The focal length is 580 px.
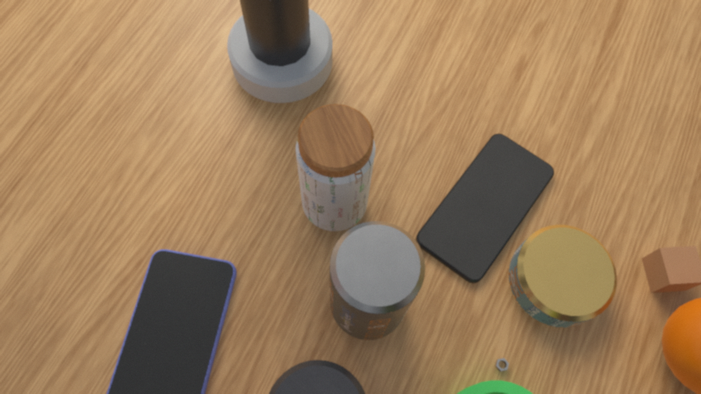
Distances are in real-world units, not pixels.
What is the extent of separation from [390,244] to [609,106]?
0.331m

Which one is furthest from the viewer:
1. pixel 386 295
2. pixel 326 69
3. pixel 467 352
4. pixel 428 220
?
pixel 326 69

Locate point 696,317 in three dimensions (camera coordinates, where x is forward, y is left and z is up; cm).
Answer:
(45.3, -27.0, -9.4)

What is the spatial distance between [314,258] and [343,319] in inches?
3.37

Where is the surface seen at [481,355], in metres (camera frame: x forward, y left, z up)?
(0.496, -0.112, -0.135)

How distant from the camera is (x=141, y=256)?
1.706 ft

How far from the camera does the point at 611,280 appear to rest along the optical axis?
489mm

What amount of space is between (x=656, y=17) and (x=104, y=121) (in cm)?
59.7

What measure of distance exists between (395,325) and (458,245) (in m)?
0.103

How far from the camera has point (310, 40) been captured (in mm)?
565

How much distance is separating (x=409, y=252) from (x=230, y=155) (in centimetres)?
23.7

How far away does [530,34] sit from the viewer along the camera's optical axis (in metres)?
0.628

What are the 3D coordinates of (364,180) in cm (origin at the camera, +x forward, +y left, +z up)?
(45.1, -1.1, 1.2)

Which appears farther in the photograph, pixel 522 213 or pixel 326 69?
pixel 326 69

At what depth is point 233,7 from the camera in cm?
63.0

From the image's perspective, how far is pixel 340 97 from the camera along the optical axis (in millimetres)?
590

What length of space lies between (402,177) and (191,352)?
0.808 ft

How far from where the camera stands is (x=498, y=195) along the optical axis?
54.5cm

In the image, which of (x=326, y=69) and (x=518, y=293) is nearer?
(x=518, y=293)

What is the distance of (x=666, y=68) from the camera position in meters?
0.617

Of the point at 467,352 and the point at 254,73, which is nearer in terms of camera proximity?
the point at 467,352

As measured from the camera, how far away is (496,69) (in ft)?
1.998

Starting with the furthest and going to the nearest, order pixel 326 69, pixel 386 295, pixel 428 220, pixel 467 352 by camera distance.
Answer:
pixel 326 69
pixel 428 220
pixel 467 352
pixel 386 295
